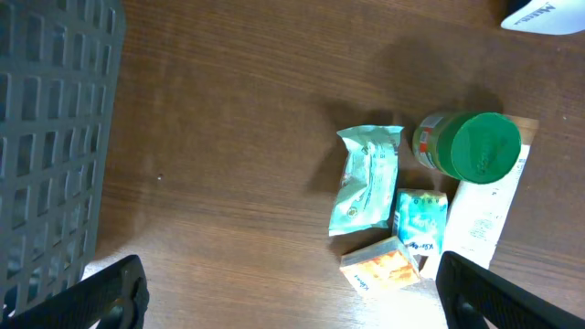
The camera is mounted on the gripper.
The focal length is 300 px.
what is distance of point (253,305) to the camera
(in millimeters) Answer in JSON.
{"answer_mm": 377}
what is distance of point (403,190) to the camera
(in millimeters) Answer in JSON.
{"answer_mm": 342}
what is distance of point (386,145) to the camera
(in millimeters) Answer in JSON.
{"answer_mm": 299}
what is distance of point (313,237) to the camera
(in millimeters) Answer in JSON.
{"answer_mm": 363}
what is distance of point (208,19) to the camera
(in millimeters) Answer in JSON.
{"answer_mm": 314}
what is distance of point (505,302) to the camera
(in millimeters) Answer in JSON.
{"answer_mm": 66}
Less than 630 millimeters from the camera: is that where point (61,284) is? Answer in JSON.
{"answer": true}
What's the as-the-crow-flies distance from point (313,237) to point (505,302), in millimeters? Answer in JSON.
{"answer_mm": 304}
